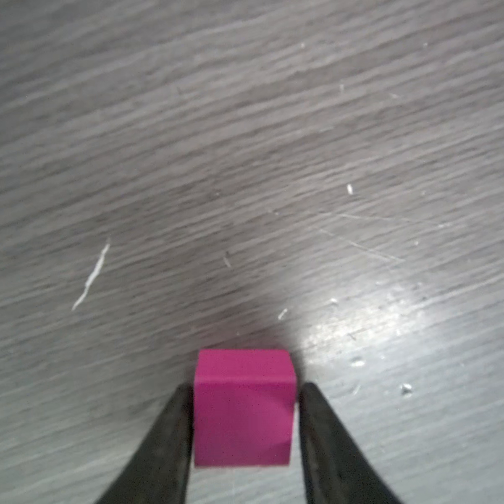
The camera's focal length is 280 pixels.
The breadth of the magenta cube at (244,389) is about 29 mm.
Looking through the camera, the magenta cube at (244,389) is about 82 mm away.
